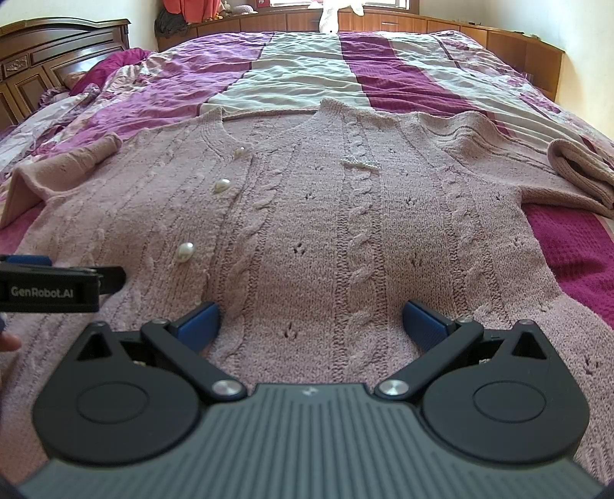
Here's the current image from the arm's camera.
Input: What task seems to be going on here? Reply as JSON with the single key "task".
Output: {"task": "spreading out or folding a knitted garment on a bed"}
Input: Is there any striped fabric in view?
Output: Yes, there is.
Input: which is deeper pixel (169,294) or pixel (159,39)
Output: Pixel (159,39).
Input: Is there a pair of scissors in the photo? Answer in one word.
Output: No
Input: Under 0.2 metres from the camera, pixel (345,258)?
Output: Yes.
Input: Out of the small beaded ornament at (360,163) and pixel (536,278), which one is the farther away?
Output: The small beaded ornament at (360,163).
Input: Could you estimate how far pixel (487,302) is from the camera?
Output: 0.124 metres.
